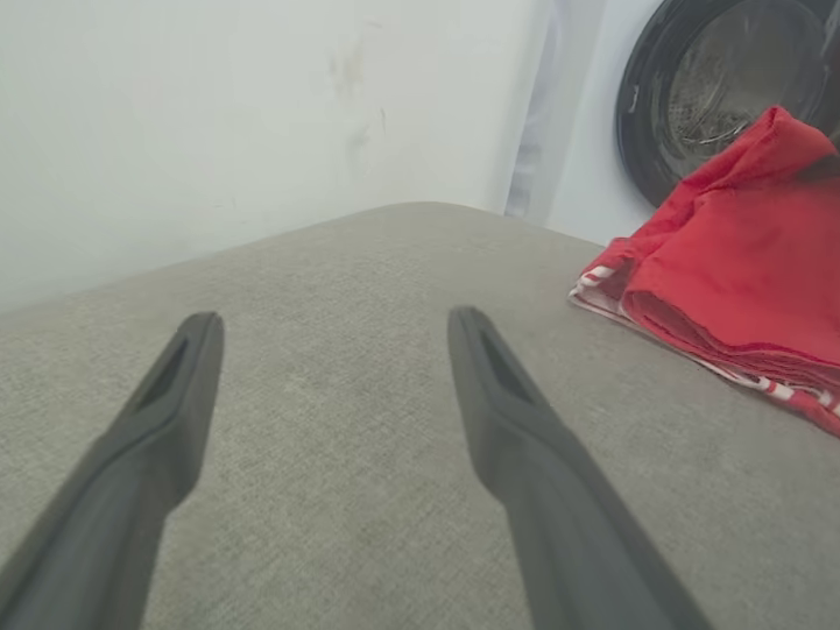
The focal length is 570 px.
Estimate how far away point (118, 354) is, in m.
0.278
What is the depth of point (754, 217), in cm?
34.3
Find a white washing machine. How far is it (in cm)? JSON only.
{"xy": [726, 58], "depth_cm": 94.8}
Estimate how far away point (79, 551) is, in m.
0.062
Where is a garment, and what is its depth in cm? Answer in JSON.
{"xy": [764, 257], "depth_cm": 33.7}
